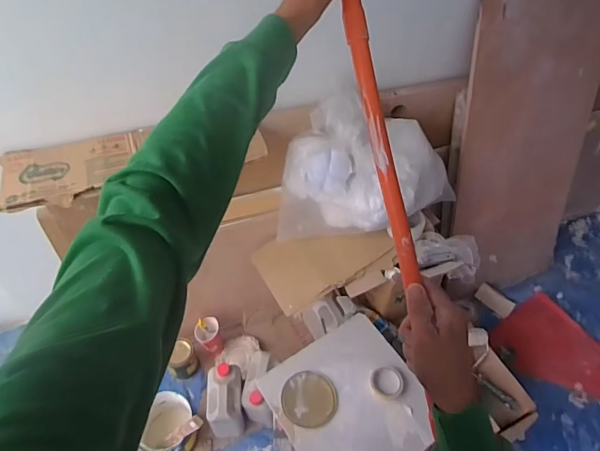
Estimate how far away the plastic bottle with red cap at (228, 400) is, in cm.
143.3
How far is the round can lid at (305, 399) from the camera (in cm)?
124.1
